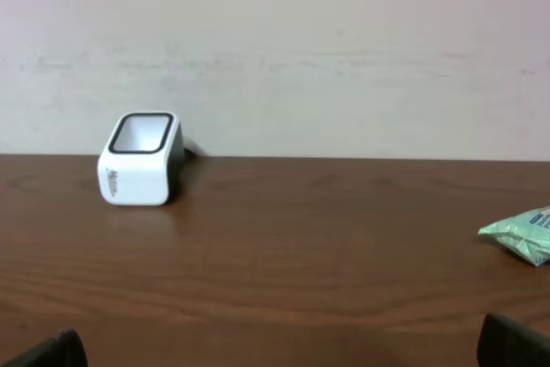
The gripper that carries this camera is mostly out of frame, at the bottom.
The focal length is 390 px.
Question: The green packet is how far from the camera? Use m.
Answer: 0.374 metres

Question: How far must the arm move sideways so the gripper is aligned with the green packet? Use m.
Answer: right by 0.259 metres

